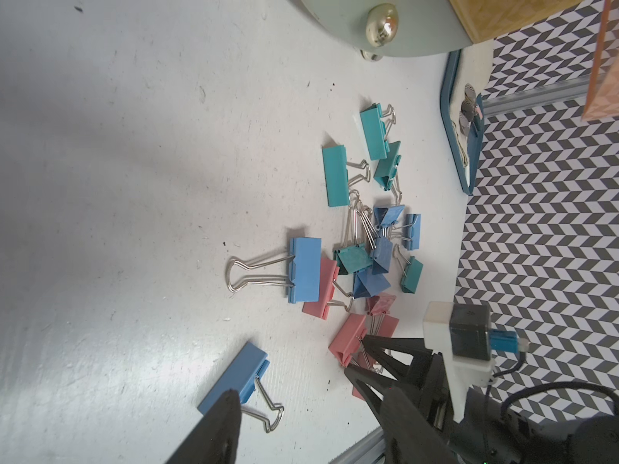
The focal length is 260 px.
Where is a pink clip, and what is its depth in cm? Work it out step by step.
Pixel: (345, 343)
Edge pixels: (337, 358), (364, 314)
Apparent size = √((364 - 337)² + (358 - 314)²) = 52 px
Actual size ≈ 5.4 cm
Distance = focal length · actual size / apparent size = 260 · 5.4 / 52 = 27.0 cm
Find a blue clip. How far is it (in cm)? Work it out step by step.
Pixel: (304, 269)
Edge pixels: (302, 301), (305, 237)
Apparent size = √((305 - 302)² + (301 - 237)²) = 64 px
Actual size ≈ 5.0 cm
Distance = focal length · actual size / apparent size = 260 · 5.0 / 64 = 20.3 cm
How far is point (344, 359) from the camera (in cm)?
27.8
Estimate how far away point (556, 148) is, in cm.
65.2
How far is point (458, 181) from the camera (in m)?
0.614
